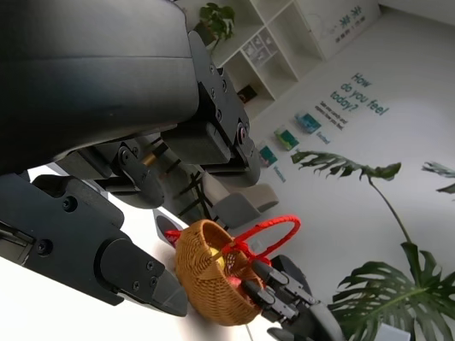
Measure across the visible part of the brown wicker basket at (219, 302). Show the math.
Physical span ≈ 17.2 cm
Edges: (188, 227), (243, 323)
Apparent span = √((243 − 188)² + (323 − 227)²) = 111 px
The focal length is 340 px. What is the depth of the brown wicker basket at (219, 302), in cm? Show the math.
Distance = focal length × physical span ÷ apparent span = 340 × 17.2 ÷ 111 = 52.7 cm
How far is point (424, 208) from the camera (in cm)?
247.3
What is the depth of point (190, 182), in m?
3.724
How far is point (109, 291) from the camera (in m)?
0.120
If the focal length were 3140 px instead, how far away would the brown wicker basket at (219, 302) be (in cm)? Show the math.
Distance = focal length × physical span ÷ apparent span = 3140 × 17.2 ÷ 111 = 486.6 cm
